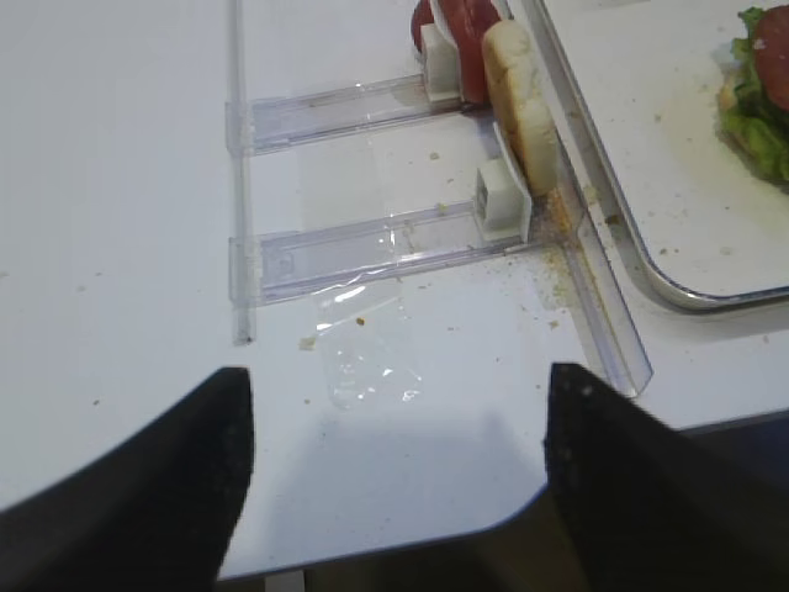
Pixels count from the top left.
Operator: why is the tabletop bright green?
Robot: the tabletop is actually white, not green.
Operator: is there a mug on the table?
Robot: no, there's no mug in view.
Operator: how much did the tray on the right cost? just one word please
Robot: unknown
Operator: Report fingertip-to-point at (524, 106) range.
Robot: Distance is 170mm.
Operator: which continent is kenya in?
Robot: kenya is in africa.
